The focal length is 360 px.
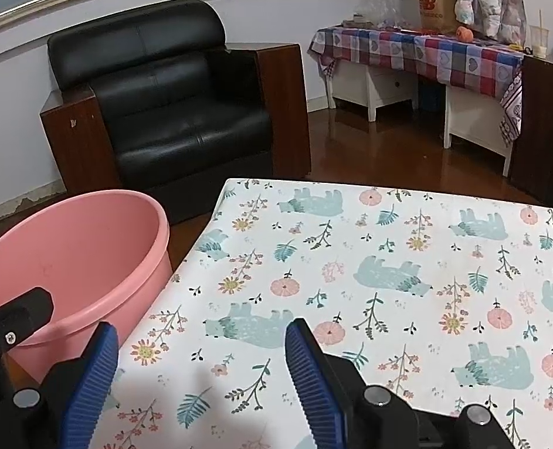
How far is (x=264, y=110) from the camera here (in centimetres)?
122.0

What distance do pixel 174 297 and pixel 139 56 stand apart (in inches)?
56.06

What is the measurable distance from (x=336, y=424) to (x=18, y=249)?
0.413 metres

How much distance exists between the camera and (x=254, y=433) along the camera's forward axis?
0.189m

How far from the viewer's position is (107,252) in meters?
0.412

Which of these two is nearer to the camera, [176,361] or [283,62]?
[176,361]

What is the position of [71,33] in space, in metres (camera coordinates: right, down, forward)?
(-0.856, -0.869, 1.248)

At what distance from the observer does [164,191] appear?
1158mm

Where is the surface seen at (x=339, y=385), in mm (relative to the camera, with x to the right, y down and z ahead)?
(17, 40, 84)

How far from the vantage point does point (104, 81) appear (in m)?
1.296

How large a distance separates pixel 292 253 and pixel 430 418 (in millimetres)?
249

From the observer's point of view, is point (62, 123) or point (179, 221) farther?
point (179, 221)

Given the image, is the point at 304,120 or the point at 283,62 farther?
the point at 304,120

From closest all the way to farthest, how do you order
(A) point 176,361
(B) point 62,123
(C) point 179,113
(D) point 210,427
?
(D) point 210,427 → (A) point 176,361 → (B) point 62,123 → (C) point 179,113

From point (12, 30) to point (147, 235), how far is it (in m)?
1.546

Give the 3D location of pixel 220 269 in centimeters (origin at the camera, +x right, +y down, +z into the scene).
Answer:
(-4.9, 4.0, 31.4)

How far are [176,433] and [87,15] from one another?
5.699 feet

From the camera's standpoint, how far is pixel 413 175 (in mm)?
1447

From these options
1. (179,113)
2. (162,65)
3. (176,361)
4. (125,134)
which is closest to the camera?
(176,361)

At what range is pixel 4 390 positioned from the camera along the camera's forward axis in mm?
80

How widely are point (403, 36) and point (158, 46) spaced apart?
1.141m

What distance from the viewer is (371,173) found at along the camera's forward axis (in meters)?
1.486

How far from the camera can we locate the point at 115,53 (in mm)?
1306
